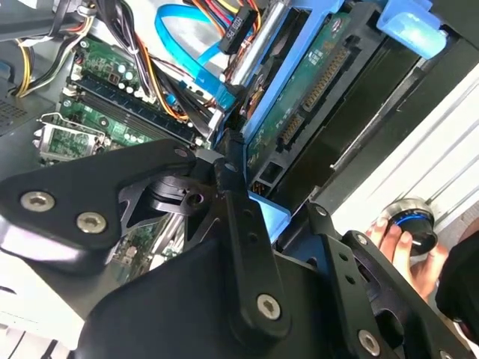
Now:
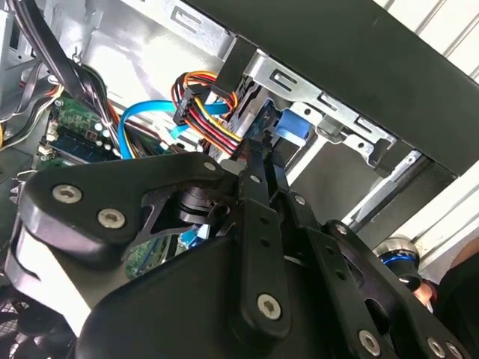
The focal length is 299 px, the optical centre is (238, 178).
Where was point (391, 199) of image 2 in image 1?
[417, 86]
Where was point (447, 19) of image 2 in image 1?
out of view
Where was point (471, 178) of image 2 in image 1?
out of view
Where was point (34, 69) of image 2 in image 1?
out of view
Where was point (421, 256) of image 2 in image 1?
[436, 219]
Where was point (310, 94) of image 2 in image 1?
out of view
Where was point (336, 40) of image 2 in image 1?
out of view
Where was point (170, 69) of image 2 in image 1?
hidden
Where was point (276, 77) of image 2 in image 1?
out of view
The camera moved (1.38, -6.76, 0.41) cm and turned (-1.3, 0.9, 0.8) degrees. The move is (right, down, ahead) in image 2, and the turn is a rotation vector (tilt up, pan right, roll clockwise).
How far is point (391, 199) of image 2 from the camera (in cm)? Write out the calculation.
Same point in image 1: (417, 86)
Lens distortion: small
Without the rotation = (417, 86) rotated by (1.3, -0.9, -0.8) degrees = (411, 77)
Shift in y = 77 - 199 = -122 px
Pixels from centre = 77 - 178 = -101 px
Depth = (focal length * move down - pixels from centre * move ahead) / shift = (299 * (-6.76) - (-101) * 0.41) / (-122) = (-2021.24 - (-41.41)) / (-122) = -1979.83 / (-122) = 16.2 cm
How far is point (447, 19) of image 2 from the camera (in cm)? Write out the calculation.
Same point in image 1: out of view, so can't triangulate
Depth ≈ 27.3 cm
